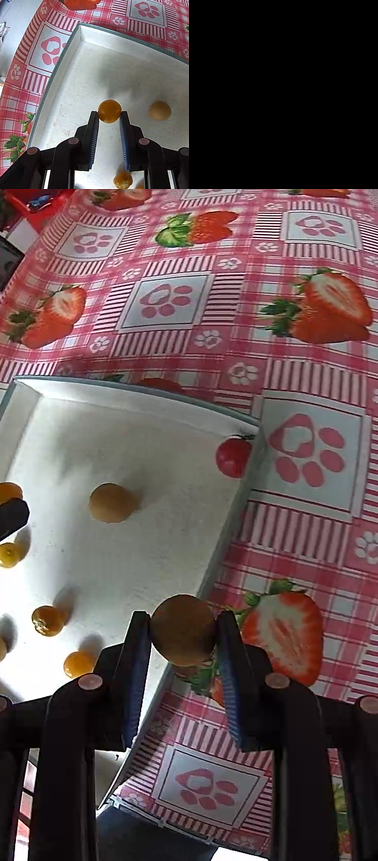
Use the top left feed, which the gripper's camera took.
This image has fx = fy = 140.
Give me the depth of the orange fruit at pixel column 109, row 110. Estimated at 115 mm.
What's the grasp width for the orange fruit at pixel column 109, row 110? Maybe 20 mm.
